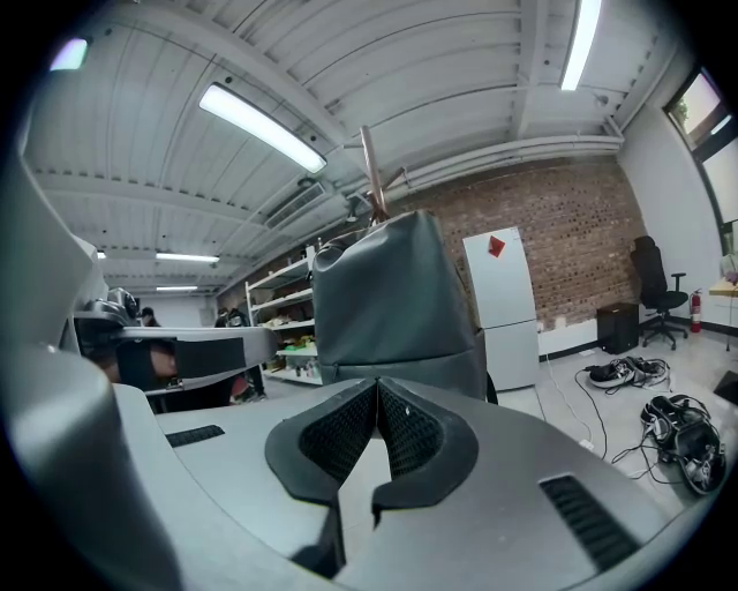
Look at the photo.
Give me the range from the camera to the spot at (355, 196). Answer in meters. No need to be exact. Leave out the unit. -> 2.12
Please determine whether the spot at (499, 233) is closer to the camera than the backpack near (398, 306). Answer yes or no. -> No.
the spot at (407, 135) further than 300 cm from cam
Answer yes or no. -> No.
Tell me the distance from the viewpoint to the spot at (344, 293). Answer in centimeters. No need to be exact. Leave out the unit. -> 28
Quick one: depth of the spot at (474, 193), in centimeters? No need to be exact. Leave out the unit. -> 184
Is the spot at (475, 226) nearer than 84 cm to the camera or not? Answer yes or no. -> No.
